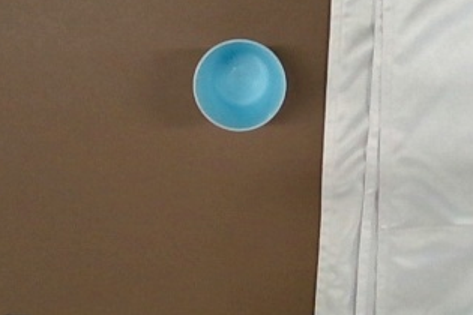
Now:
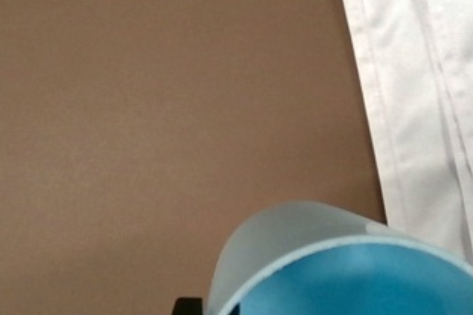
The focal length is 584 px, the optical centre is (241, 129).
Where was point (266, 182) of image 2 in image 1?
[265, 12]
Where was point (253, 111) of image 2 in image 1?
out of view
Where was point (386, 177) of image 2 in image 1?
[334, 24]
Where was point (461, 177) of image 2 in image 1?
[376, 33]
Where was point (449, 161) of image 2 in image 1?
[372, 22]
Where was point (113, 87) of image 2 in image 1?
out of view
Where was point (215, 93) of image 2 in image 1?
out of view
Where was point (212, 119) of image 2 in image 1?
out of view
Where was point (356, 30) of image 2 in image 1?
out of view
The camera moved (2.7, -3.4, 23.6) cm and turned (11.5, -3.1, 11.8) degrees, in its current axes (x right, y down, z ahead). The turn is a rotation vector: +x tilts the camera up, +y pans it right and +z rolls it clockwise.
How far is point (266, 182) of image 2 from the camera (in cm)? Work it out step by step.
In image 1: (265, 12)
Lens distortion: small
With the camera's turn undone = (265, 12) rotated by (-11.5, 3.1, -11.8) degrees = (284, 124)
Parallax in y = 124 - 182 = -58 px
Pixels from centre = 124 - 129 = -5 px
Depth = (focal length * move down - pixels from centre * move ahead) / parallax = (584 * (-3.4) - (-5) * 23.6) / (-58) = (-1985.6 - (-118)) / (-58) = -1867.6 / (-58) = 32.2 cm
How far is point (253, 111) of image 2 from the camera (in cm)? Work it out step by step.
In image 1: out of view, so can't triangulate
Depth by eye ≈ 33.2 cm
